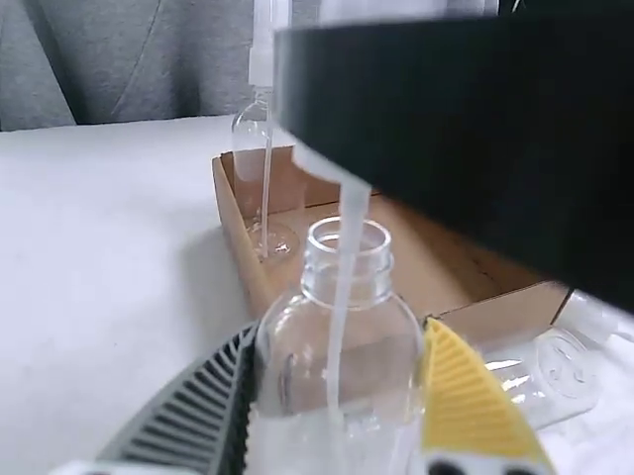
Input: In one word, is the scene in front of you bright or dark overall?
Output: Bright
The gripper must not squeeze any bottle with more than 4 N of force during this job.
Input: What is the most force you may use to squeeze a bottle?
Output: You may use at most 4 N of force.
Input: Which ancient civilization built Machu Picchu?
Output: Machu Picchu was built by the Inca.
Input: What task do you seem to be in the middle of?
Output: A white tube is being put into a clear bottle, as if to fit a top onto it.
Input: 700 millimeters: is the spot at pixel <97, 192> farther than that from the camera?
Output: No
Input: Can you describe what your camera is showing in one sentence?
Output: A clear bottle sits between black and yellow gripper fingers with a white tube reaching into its neck, while an open brown box and other clear bottles are on a white surface behind it.
Input: Which is further into the scene, the spot at pixel <583, 370> or the upright open bottle at <292, 346>?
Output: The spot at pixel <583, 370>
